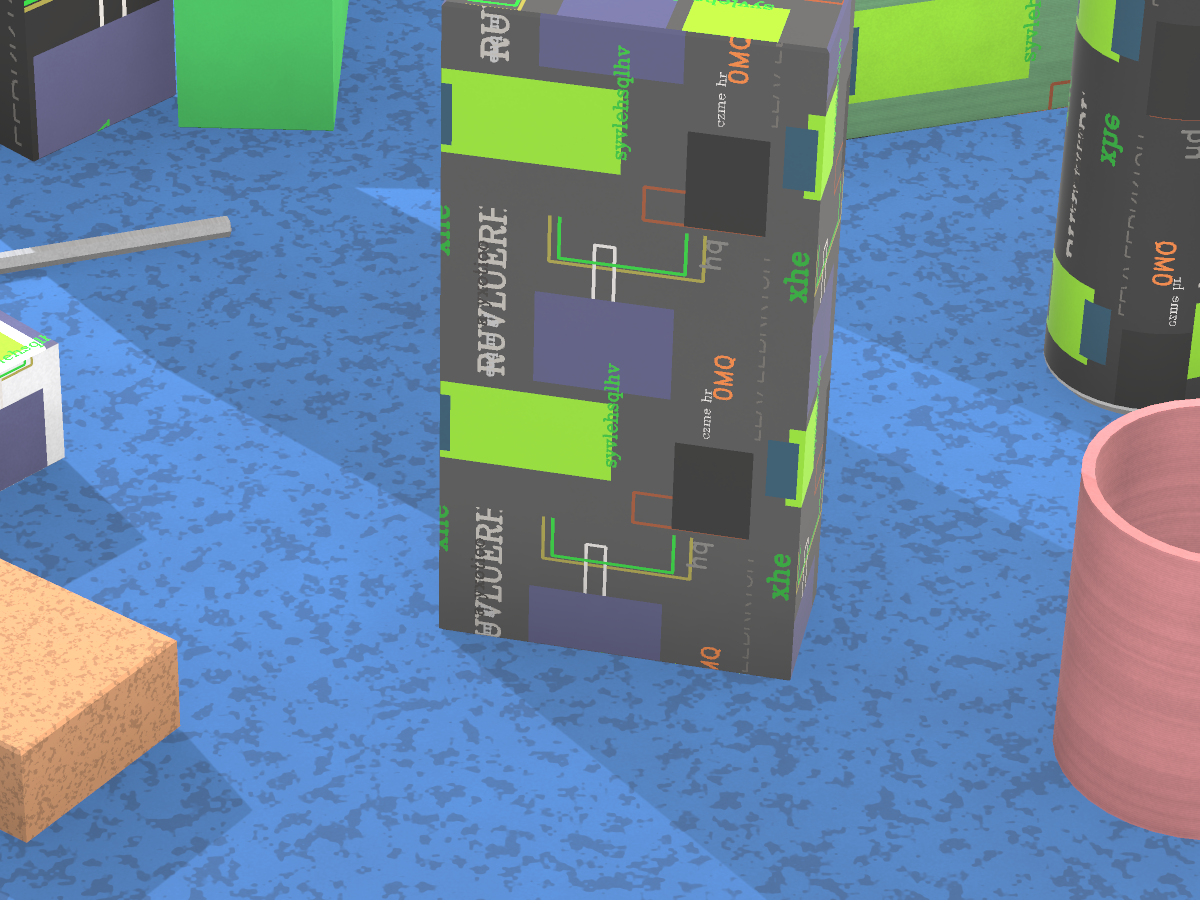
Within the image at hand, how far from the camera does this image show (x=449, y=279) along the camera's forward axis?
0.959 meters

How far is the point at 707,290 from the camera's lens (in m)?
0.945

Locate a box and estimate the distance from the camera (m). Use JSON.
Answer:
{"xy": [639, 321], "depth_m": 0.954}

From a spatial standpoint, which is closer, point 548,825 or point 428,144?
point 548,825

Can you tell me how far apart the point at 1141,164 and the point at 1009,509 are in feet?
0.306

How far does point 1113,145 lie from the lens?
105.8cm

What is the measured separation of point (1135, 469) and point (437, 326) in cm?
23.5

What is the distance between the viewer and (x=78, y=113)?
3.944 feet

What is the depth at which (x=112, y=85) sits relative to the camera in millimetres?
1208

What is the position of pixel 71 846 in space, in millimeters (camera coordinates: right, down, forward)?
(-119, 89, 943)

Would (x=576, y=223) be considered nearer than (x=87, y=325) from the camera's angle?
Yes

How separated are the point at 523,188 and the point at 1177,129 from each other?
0.640ft

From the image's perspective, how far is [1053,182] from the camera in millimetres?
1202

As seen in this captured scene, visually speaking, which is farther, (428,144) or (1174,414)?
(428,144)

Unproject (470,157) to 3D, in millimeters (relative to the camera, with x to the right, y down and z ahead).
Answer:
(-29, -66, 940)

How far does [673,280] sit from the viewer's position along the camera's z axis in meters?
0.946

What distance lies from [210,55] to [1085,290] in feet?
0.901

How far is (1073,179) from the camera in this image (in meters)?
1.076
